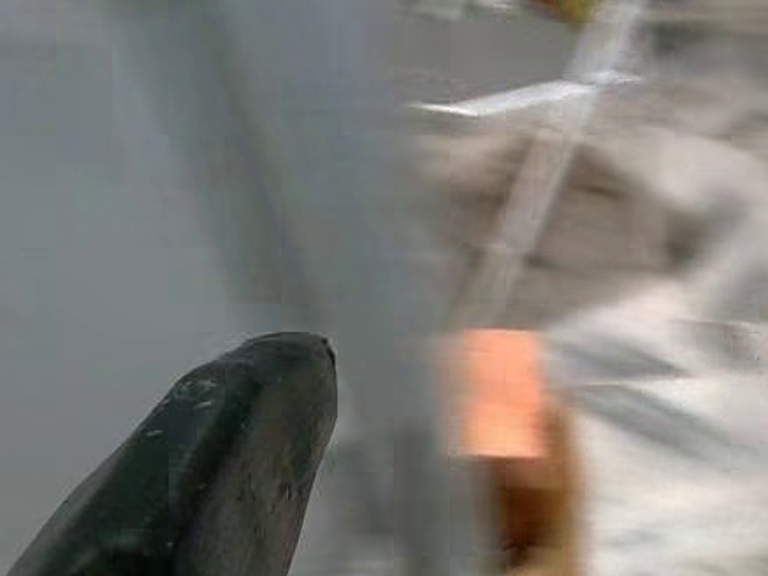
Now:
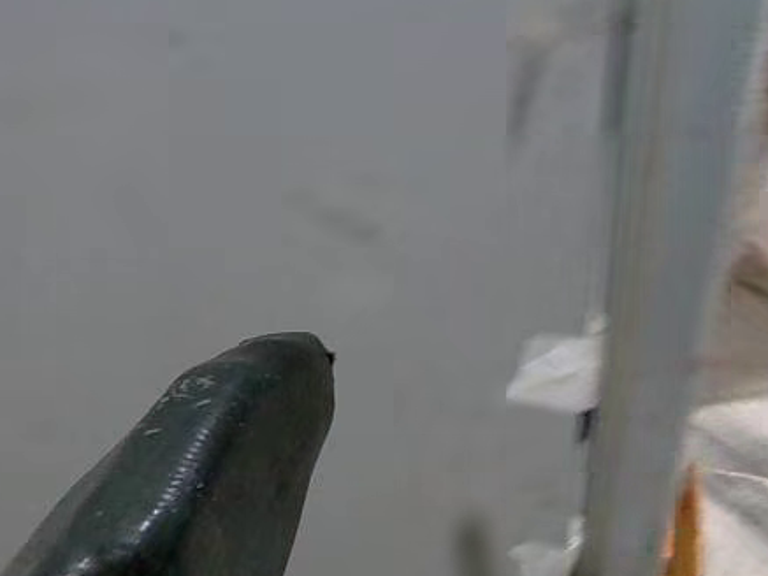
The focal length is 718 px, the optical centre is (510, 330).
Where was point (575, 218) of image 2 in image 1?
[201, 236]
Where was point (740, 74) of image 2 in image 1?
[329, 28]
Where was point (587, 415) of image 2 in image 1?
hidden
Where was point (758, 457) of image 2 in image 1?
[624, 362]
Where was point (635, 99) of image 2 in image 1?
[207, 80]
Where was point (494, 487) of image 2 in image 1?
hidden
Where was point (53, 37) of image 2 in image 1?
out of view
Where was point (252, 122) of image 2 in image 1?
out of view
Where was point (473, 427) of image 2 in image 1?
hidden
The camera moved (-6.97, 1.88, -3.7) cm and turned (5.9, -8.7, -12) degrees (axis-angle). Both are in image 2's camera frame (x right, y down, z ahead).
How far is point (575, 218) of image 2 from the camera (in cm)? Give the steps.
Same point in image 1: (201, 236)
Lens distortion: small
Without the rotation = (201, 236) rotated by (-5.9, 8.7, 12) degrees = (342, 265)
Parallax in x = 342 - 575 = -233 px
Pixels from centre = 342 - 510 = -168 px
Depth = (focal length * move right - pixels from centre * move ahead) / parallax = (718 * (-6.97) - (-168) * (-3.7)) / (-233) = (-5004.46 - 621.6) / (-233) = -5626.06 / (-233) = 24.1 cm
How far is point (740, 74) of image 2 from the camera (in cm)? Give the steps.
Same point in image 1: (329, 28)
Lens distortion: small
Without the rotation = (329, 28) rotated by (-5.9, 8.7, 12) degrees = (500, 98)
Parallax in x = 500 - 740 = -240 px
Pixels from centre = 500 - 510 = -10 px
Depth = (focal length * move right - pixels from centre * move ahead) / parallax = (718 * (-6.97) - (-10) * (-3.7)) / (-240) = (-5004.46 - 37) / (-240) = -5041.46 / (-240) = 21.0 cm
